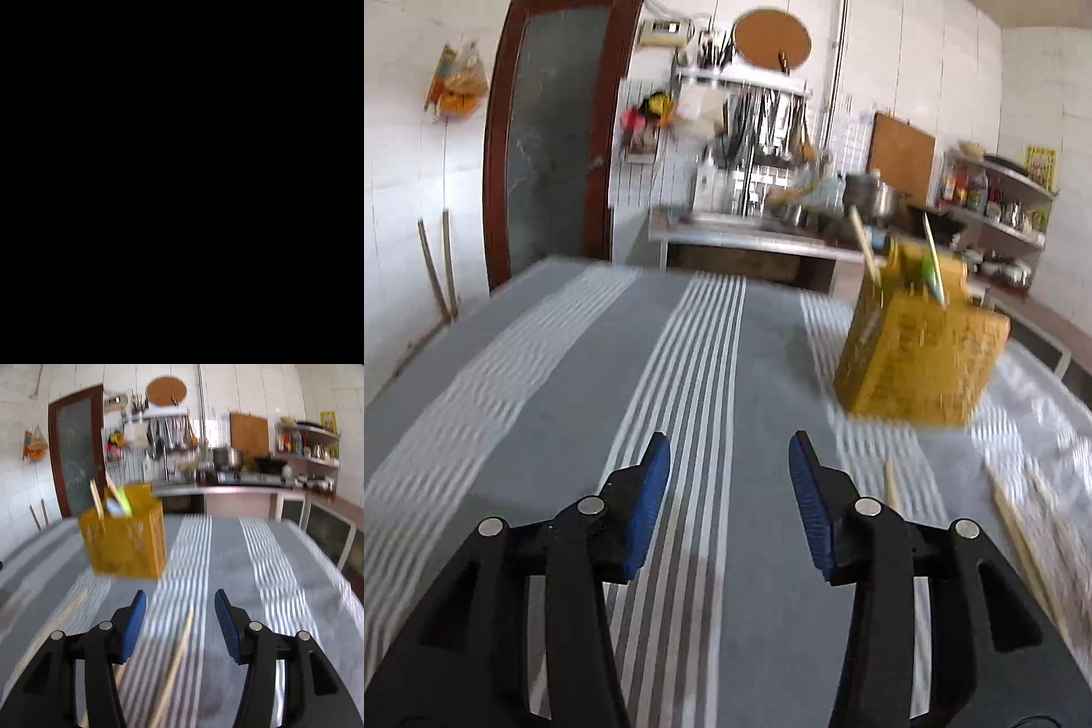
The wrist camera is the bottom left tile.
(1) Would you say the cloth-covered counter at (234, 565) is behind the perforated yellow plastic utensil basket at (125, 543), depth-wise, from the camera's view? Return JSON.
Solution: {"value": true}
(2) Camera-to-point (222, 468) range in feet? A rough figure will do. Return JSON.
Solution: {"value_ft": 4}
(3) Compute the norm of the vector from point (69, 503) to the cloth-covered counter at (234, 565). (Unit: feet) A rough figure will do. Return JSON.
Solution: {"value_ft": 6}
(4) Which sits in front relative to the camera, point (212, 420) or point (69, 503)? Return JSON.
Solution: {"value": "point (212, 420)"}
(5) For this image, is the camera closer to point (194, 469) or not, when compared with point (219, 491)? Return JSON.
Solution: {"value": false}
(6) Say the depth of point (279, 517). (Unit: feet) A rough figure will do. Return JSON.
Solution: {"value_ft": 4}
(7) How far do you reckon the perforated yellow plastic utensil basket at (125, 543) is from point (279, 517) in feet? A rough figure will do. Return JSON.
Solution: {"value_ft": 4}
